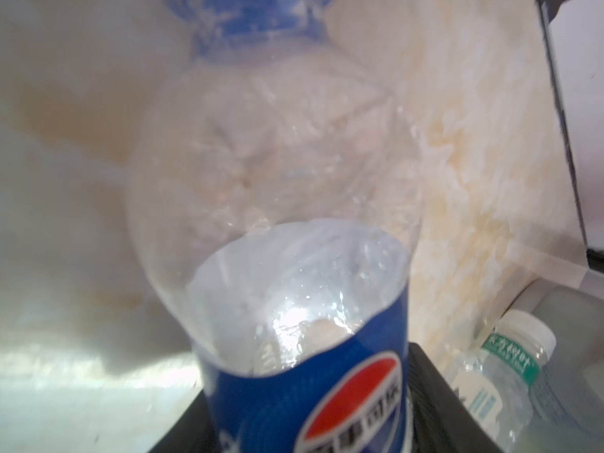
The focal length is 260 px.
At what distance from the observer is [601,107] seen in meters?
0.22

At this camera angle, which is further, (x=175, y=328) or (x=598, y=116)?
(x=598, y=116)

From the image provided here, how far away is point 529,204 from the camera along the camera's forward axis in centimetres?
21.3

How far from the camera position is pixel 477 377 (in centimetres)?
20.2

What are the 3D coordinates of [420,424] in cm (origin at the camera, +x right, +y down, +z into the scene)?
(3.3, 5.1, 7.1)

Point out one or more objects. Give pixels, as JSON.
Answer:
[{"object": "Pepsi-labelled bottle", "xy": [275, 174]}]

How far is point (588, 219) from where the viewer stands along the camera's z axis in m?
0.39

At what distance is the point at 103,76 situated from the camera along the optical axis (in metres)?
0.06

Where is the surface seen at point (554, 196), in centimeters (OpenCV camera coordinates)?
(25.5, -2.8, 24.1)

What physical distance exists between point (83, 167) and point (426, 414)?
104 millimetres

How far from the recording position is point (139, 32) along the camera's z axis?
0.06 meters

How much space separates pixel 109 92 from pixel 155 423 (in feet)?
0.34

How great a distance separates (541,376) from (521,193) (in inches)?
6.38

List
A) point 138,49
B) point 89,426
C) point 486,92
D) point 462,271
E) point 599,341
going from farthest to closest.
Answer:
point 599,341 > point 462,271 > point 486,92 > point 89,426 > point 138,49

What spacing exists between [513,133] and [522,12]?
0.07 metres

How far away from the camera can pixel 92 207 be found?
7.0cm

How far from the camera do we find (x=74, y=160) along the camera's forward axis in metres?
0.07

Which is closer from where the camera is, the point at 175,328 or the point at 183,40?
the point at 183,40
